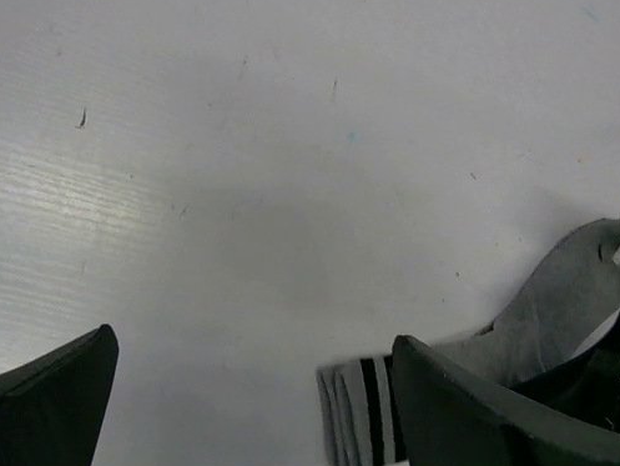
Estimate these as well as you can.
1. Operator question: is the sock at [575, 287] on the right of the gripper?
Yes.
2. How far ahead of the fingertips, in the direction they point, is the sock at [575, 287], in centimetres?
The sock at [575, 287] is 17.2 cm ahead.
